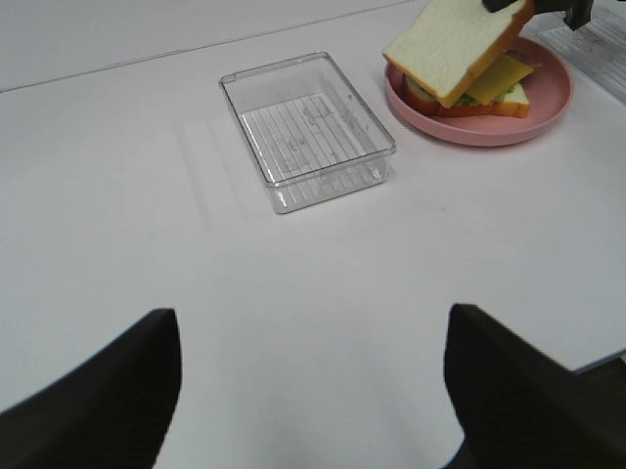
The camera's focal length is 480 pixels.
Input: Along the approach axis only, how far from the fingertips to the sandwich @ [460, 68]?
Output: 16.1 inches.
Input: Left or right of the gripper: the sandwich @ [460, 68]?
Output: Right.
